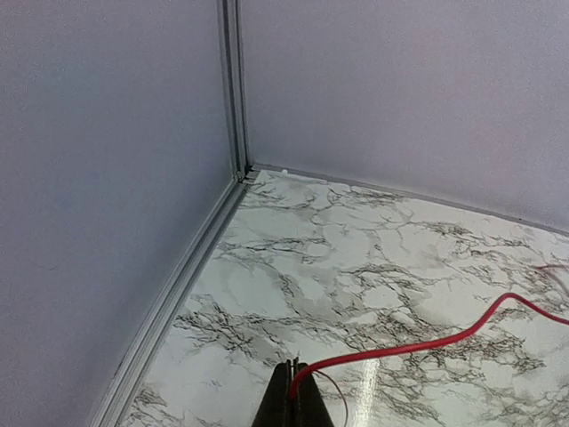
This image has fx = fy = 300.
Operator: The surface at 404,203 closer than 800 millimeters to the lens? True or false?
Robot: true
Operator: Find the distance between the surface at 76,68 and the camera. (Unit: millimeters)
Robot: ~211 millimeters
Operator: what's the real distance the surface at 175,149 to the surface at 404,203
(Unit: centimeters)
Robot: ~42.0 centimeters
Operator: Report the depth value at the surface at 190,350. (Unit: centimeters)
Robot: ~34.5 centimeters
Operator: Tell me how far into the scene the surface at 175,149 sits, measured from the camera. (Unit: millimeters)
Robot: ~421 millimeters
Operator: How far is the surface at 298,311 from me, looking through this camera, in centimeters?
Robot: ~39.0 centimeters
